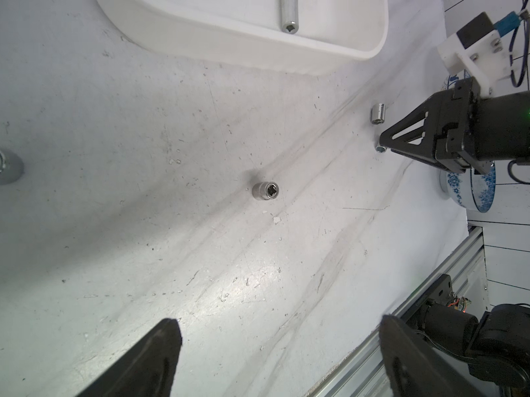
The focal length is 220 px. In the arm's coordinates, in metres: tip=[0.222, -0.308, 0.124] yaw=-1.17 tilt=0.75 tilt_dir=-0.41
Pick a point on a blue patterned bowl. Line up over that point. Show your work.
Blue patterned bowl: at (468, 188)
Where the gripper would land: (198, 266)
Offset right in the picture ≈ 0.405 m
Offset up in the picture ≈ 0.069 m
Picture right, in the arm's axes = (cos(yaw), sin(yaw)) = (cos(-1.17), sin(-1.17)) = (0.390, -0.921)
Picture up, in the arm's axes = (-sin(yaw), cos(yaw)) = (0.921, 0.390)
Move = offset right · picture right + offset up · picture up = 0.405 · (0.390, -0.921) + 0.069 · (0.921, 0.390) = (0.221, -0.346) m
Goal = tip + move = (0.222, -0.308) + (0.221, -0.346) = (0.443, -0.654) m
Distance to move = √(0.221² + (-0.346)²) = 0.411 m
Lined up to begin with (within 0.02 m)? 0.411 ≥ 0.02, so no
